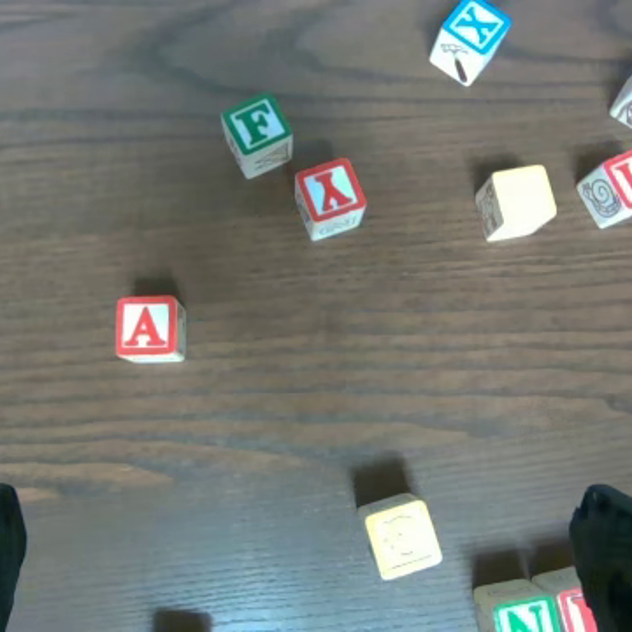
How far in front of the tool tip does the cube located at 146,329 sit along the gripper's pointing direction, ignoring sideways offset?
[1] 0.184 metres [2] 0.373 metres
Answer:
1
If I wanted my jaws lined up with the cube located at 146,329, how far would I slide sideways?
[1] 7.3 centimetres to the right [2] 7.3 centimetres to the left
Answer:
2
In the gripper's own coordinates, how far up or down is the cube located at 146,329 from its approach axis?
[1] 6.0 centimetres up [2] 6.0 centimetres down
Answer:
2
